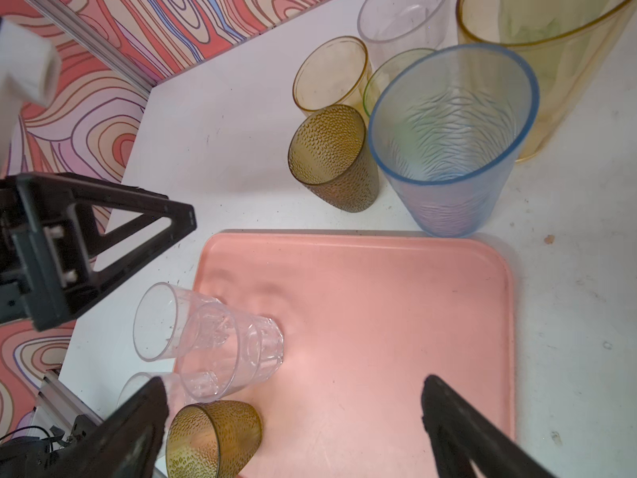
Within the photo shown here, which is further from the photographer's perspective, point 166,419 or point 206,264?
point 206,264

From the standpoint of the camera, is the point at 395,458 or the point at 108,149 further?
the point at 108,149

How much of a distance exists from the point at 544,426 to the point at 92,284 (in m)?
0.313

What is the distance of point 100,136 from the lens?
63.6cm

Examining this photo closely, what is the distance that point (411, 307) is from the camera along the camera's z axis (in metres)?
0.271

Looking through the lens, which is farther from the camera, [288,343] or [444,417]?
[288,343]

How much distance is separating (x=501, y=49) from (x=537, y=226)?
0.504ft

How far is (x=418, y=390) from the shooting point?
0.818 ft

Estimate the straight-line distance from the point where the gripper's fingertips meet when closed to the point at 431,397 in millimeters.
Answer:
48

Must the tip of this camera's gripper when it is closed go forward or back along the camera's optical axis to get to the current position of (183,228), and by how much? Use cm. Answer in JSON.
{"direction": "forward", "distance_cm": 6.9}

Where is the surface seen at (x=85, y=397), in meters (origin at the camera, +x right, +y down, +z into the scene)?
(-0.441, 0.280, 0.463)

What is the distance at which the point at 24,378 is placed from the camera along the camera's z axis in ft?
1.698

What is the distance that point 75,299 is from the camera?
124 millimetres

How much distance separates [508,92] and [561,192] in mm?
136

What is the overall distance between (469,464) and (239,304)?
0.318 meters

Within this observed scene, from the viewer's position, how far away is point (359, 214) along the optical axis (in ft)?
1.065

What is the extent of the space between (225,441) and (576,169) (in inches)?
14.96

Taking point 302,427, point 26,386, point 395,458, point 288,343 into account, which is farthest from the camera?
point 26,386

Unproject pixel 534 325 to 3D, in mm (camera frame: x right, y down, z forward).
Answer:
(170, 64, 232)

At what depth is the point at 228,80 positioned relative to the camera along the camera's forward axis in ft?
1.757

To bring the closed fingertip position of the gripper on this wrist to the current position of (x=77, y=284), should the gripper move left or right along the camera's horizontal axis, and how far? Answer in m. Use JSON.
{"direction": "left", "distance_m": 0.113}

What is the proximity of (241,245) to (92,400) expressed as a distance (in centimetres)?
40.4

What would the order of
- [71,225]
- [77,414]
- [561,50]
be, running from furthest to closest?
[77,414]
[561,50]
[71,225]

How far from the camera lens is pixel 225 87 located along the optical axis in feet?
1.752

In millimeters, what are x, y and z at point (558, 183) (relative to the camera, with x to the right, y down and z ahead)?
(203, -44, 251)

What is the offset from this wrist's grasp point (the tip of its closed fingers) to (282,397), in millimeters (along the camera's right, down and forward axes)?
(-33, 117, 206)

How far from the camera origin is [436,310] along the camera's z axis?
26.1 centimetres
